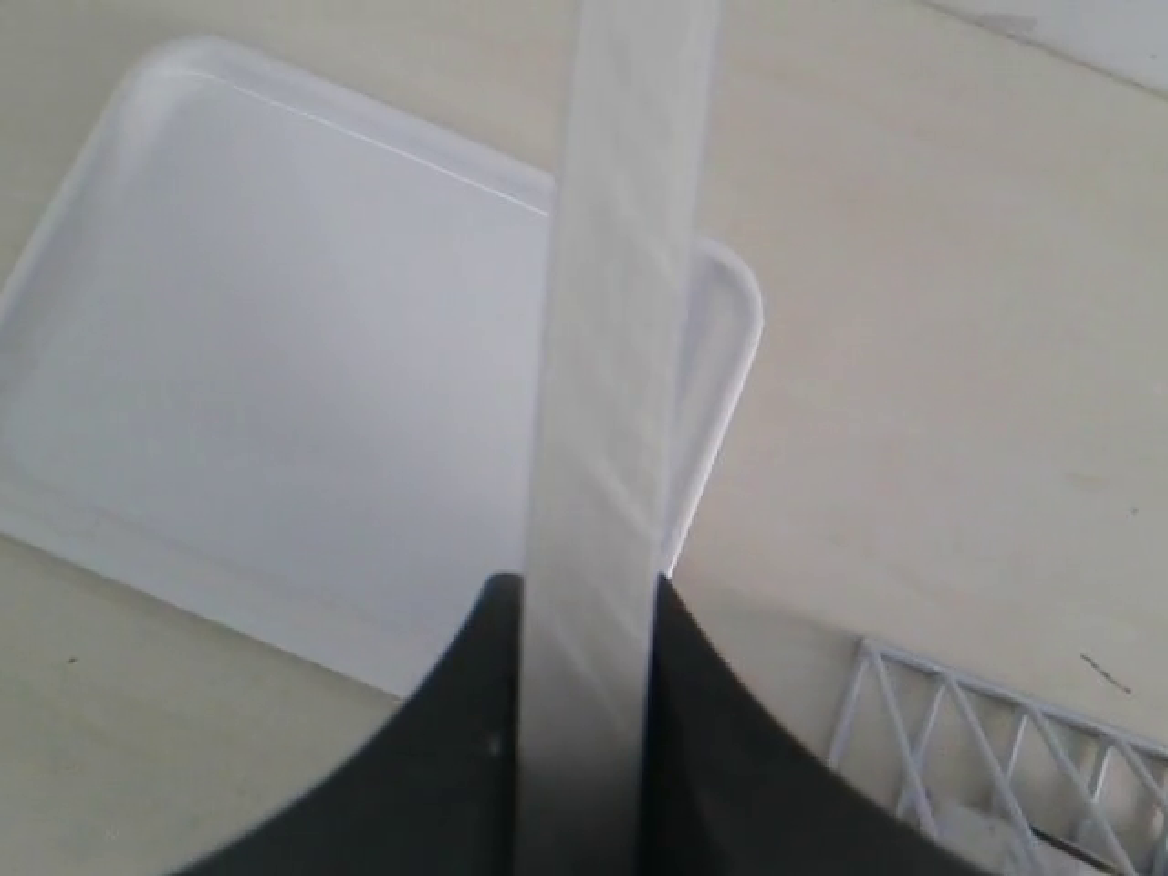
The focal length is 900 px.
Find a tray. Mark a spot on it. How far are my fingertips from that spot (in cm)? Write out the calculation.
Where the fingertips would meet: at (577, 639), depth ≈ 12.0 cm
Tray: at (274, 367), depth ≈ 33.3 cm
Forward = object depth - fingertip depth = 33.3 - 12.0 = 21.3 cm
Right of the fingertips ≈ -11.2 cm
Down from the fingertips ≈ -4.4 cm
Straight-line distance = √(forward² + right² + down²) = √(21.3² + (-11.2)² + (-4.4)²) = 24.5 cm
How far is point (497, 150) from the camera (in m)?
0.35
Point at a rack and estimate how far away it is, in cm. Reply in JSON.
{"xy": [986, 747], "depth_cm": 32.3}
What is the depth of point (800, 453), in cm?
34.1
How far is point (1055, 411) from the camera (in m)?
0.35
